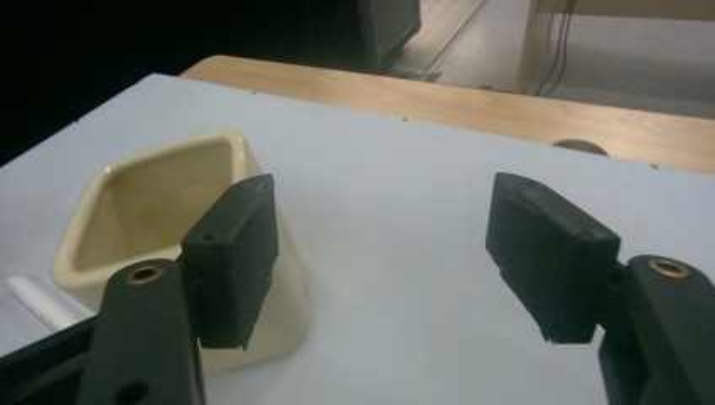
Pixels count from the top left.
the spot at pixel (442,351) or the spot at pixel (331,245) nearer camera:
the spot at pixel (442,351)
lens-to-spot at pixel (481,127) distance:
36 cm
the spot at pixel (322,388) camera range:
20 cm
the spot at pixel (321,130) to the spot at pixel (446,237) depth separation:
11 cm
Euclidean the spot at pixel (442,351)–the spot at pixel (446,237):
8 cm
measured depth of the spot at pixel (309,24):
141 cm
